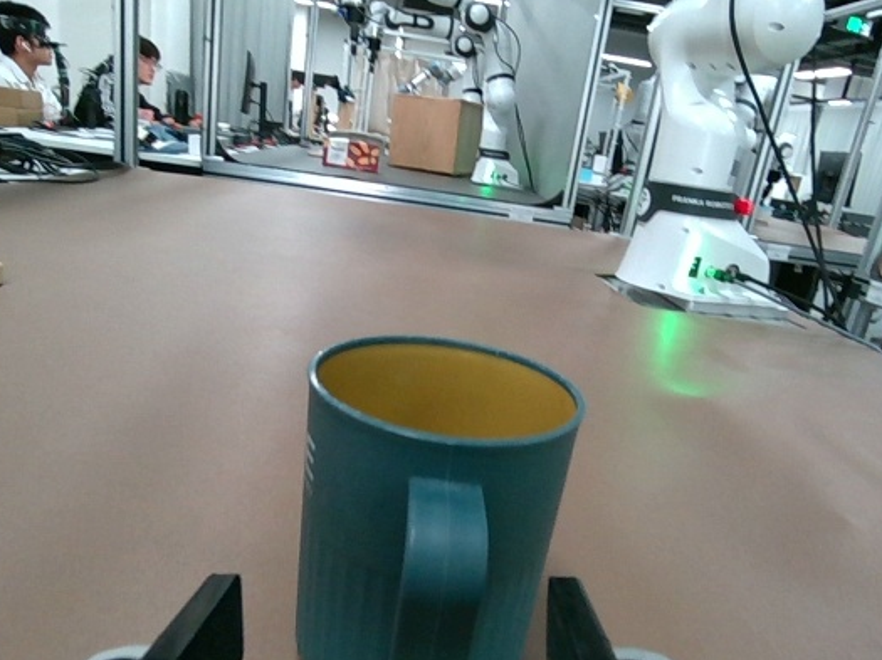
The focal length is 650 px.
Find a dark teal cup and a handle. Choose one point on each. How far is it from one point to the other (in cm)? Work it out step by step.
Dark teal cup: pixel (441, 444), depth ≈ 15.6 cm
Handle: pixel (444, 563), depth ≈ 14.1 cm
Offset across the image ≈ 2.4 cm
Depth offset = 15.6 - 14.1 = 1.5 cm
Straight-line distance = √(offset across the image² + depth offset²) = √(2.4² + 1.5²) = 2.8 cm
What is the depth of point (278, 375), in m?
0.427
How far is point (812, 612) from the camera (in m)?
0.264
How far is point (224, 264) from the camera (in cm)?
70.9
